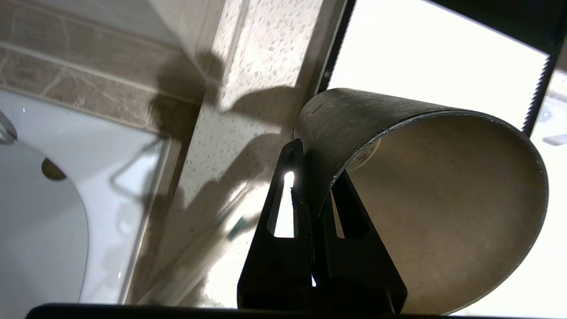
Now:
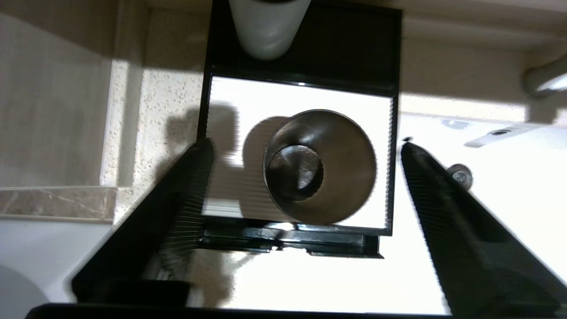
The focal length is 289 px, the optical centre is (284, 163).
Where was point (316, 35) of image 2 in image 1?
out of view
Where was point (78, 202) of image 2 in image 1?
[122, 103]
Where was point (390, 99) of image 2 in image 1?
[547, 56]
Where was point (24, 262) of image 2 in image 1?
[60, 152]
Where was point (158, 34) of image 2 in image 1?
out of view
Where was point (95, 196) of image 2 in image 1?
[141, 102]
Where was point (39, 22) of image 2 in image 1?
out of view
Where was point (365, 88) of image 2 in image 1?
[524, 37]
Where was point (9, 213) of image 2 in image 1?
[50, 97]
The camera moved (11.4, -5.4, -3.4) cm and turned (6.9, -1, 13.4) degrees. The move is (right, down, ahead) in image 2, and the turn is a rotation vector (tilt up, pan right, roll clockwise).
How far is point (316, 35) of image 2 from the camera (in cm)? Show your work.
Match in image 1: out of view, so can't triangulate
Depth by eye: about 31.7 cm
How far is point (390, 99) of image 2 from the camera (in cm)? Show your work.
Match in image 1: (547, 56)
Lens distortion: small
Corrected for the turn = (547, 56) rotated by (-6.9, 1, -13.4) degrees = (516, 37)
Shift in x = 516 - 390 = 126 px
Pixels from centre = 516 - 284 = 232 px
Depth = (focal length * move right - pixels from centre * move ahead) / shift = (289 * 11.4 - 232 * (-3.4)) / 126 = (3294.6 - (-788.8)) / 126 = 4083.4 / 126 = 32.4 cm
